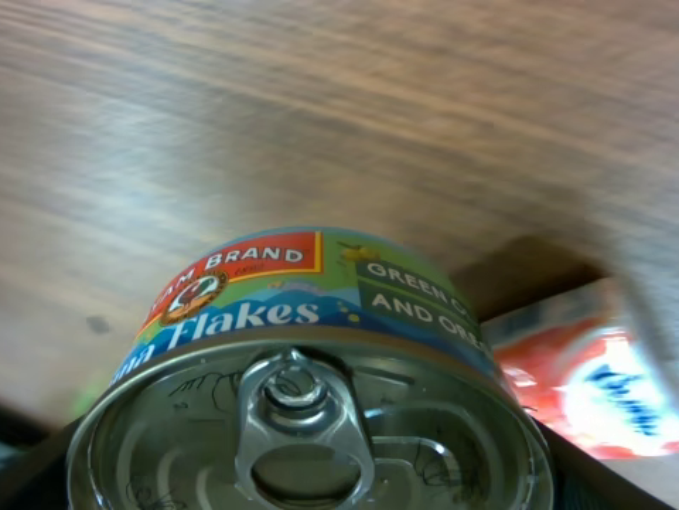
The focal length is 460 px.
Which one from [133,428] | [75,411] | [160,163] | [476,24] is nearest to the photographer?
[133,428]

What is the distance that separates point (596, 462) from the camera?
70 mm

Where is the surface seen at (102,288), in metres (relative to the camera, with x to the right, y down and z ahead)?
(-0.118, 0.017, 0.219)

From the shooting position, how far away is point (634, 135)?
118 millimetres

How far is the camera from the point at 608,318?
0.415 feet

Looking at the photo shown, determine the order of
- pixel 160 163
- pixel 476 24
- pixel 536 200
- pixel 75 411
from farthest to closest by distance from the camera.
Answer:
pixel 75 411 → pixel 160 163 → pixel 536 200 → pixel 476 24

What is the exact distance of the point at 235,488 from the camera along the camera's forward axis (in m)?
0.077

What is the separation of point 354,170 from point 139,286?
12.7cm

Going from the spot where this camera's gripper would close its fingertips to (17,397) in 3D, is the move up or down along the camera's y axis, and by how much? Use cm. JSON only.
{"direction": "down", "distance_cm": 7.9}

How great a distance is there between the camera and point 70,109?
0.157 metres

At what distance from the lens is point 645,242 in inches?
5.31

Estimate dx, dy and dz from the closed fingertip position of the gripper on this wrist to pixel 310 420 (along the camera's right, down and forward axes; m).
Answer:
(0.002, -0.010, -0.025)

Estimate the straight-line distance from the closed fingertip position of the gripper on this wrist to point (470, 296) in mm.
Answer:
88

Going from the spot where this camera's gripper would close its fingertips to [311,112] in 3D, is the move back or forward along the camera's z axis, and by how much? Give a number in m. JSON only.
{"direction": "forward", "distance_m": 0.041}

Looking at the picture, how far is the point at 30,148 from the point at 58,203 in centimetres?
2.6

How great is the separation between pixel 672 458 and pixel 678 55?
0.156 metres

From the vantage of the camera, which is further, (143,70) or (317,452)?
(143,70)

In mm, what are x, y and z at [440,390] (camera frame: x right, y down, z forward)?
(15, 20, 71)

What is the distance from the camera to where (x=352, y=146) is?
0.139 meters

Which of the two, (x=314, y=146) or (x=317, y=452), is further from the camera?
(x=314, y=146)

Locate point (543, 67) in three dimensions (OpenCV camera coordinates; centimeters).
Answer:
(4.9, -4.5, 11.4)

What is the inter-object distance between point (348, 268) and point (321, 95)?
73 mm

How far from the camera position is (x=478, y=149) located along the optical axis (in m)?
0.130

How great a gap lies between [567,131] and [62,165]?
17.7cm

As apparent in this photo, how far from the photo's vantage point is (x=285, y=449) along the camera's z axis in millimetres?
73

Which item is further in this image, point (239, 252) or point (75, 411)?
point (75, 411)
